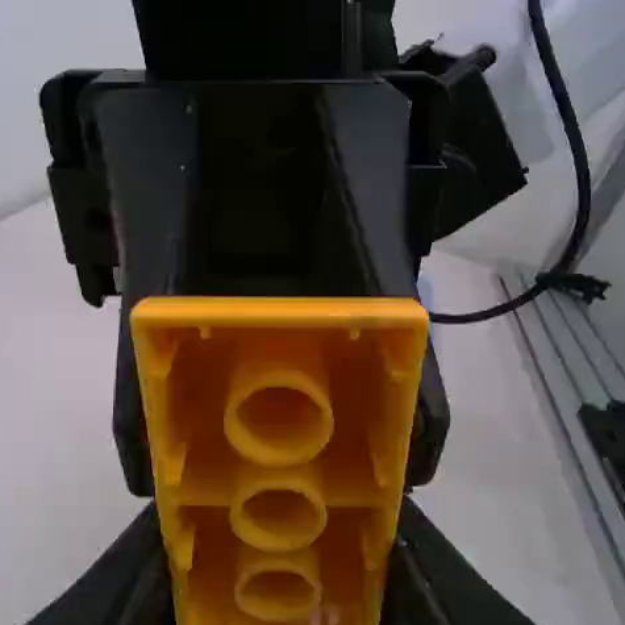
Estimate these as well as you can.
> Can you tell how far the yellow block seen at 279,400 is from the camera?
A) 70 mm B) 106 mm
A
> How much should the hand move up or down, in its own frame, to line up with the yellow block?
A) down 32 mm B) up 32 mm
B
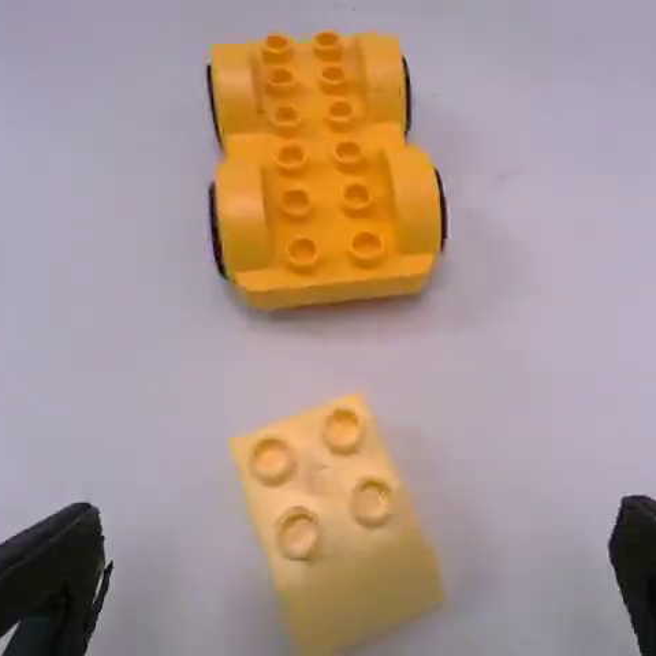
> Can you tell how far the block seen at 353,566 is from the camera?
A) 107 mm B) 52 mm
A
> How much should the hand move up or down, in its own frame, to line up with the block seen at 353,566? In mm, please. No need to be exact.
Down 16 mm
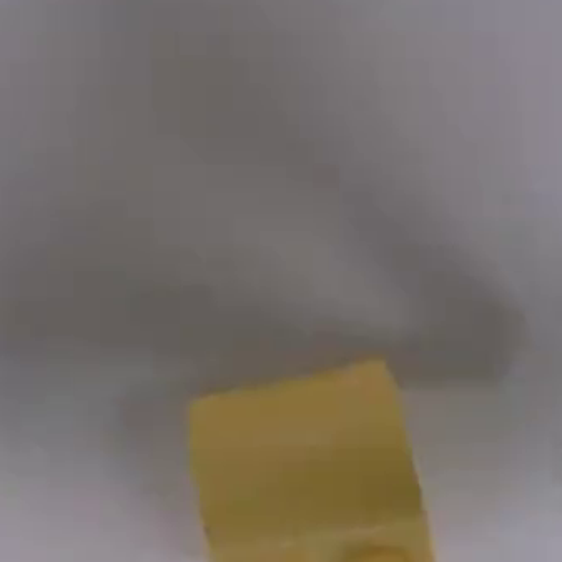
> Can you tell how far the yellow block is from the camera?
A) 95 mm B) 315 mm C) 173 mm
A
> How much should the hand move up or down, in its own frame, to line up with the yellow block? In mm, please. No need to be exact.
Down 6 mm
